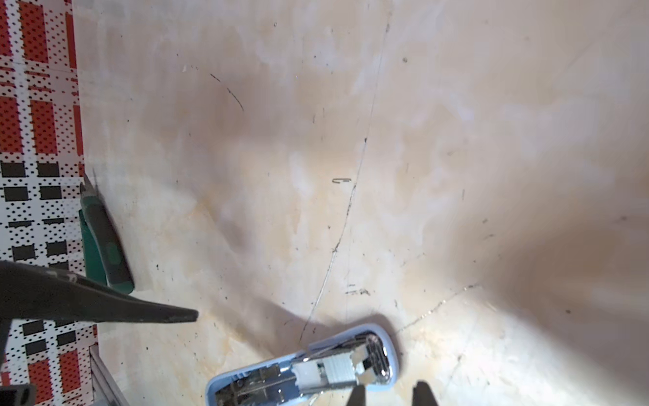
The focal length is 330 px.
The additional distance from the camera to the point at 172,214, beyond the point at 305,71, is 14 centimeters.
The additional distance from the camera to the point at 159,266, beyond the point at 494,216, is 25 centimeters.
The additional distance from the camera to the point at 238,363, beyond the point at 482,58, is 15 centimeters.
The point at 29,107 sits 54 centimeters from the camera.
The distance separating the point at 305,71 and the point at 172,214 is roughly 20 centimeters.
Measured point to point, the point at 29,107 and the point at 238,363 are 50 centimeters apart.
